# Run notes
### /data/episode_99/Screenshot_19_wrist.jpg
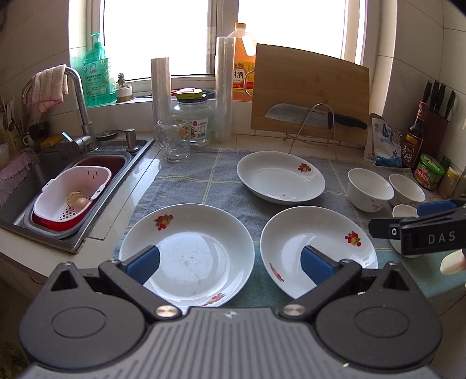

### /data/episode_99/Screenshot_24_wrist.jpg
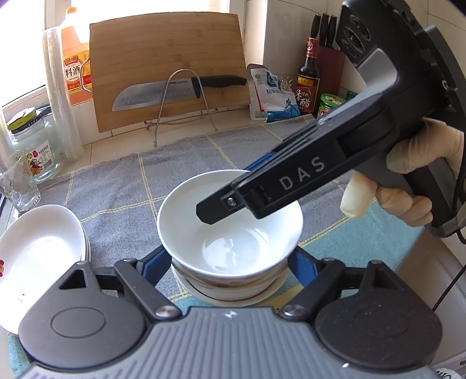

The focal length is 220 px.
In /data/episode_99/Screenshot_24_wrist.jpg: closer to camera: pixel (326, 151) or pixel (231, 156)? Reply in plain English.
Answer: Of pixel (326, 151) and pixel (231, 156), nearest the camera position is pixel (326, 151).
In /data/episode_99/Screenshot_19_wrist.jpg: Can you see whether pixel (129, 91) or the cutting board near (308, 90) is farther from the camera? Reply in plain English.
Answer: As for pixel (129, 91) and the cutting board near (308, 90), the farther away is pixel (129, 91).
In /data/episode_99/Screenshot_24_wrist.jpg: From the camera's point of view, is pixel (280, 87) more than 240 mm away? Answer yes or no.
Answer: yes
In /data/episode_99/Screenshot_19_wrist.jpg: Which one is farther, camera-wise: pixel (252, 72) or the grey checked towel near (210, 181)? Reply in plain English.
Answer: Of pixel (252, 72) and the grey checked towel near (210, 181), the one farther from the camera is pixel (252, 72).
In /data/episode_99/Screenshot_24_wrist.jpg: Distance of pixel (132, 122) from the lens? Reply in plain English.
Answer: The camera is separated from pixel (132, 122) by 392 mm.
